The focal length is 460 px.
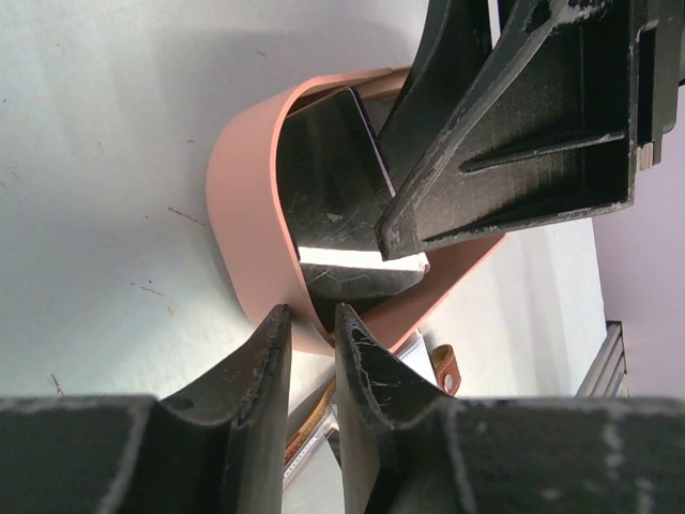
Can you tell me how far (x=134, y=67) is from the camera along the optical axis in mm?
146

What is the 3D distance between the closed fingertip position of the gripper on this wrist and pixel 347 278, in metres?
0.038

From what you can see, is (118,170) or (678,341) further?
(678,341)

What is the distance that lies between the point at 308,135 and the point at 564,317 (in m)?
0.415

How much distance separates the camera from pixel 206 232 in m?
0.164

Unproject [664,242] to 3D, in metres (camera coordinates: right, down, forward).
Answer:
(0.424, -0.019, 0.627)

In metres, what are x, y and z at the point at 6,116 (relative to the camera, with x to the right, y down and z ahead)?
(-0.090, -0.038, 0.118)

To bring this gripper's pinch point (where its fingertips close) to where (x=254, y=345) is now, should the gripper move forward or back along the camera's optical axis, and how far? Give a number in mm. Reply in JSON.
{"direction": "back", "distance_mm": 44}

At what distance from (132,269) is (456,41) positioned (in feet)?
0.472

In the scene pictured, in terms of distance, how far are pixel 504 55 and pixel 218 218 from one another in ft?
0.332

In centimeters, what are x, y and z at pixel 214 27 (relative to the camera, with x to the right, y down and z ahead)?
(-4.9, -8.7, 17.2)

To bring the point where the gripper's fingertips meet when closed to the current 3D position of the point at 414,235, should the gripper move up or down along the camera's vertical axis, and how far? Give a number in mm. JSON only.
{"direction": "up", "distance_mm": 25}

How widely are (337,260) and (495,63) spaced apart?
8.6 centimetres

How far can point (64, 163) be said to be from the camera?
12.9 cm

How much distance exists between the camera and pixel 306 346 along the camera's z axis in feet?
0.496

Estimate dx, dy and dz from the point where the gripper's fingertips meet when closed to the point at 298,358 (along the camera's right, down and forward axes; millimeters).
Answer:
(-9, 25, 45)

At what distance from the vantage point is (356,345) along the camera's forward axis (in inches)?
4.12

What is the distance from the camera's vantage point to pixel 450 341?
0.975ft

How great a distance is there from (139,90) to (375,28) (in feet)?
0.502

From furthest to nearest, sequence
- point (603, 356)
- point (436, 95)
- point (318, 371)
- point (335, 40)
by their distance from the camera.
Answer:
point (603, 356), point (335, 40), point (318, 371), point (436, 95)

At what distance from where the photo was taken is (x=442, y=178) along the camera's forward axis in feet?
0.486

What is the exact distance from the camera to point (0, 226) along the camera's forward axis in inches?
4.54

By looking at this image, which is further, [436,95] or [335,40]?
[335,40]

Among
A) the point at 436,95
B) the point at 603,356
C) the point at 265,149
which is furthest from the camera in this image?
the point at 603,356

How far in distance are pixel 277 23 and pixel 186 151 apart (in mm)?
79

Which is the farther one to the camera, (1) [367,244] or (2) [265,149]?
(1) [367,244]

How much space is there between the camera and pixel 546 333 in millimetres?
442
